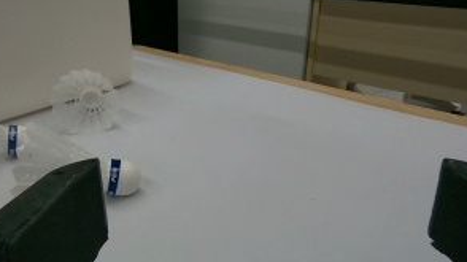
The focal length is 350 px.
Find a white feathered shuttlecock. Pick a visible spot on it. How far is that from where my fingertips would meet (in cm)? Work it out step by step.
Where the fingertips would meet: pixel (263, 169), depth ~ 11.2 cm
White feathered shuttlecock: pixel (83, 92), depth ~ 32.8 cm
Ahead = object depth - fingertip depth = 32.8 - 11.2 = 21.6 cm
Right of the fingertips ~ -15.4 cm
Down from the fingertips ~ -6.0 cm
Straight-line distance = sqrt(ahead**2 + right**2 + down**2) = sqrt(21.6**2 + (-15.4)**2 + (-6.0)**2) = 27.2 cm
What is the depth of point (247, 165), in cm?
29.2
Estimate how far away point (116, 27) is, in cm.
42.2
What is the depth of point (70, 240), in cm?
7.7
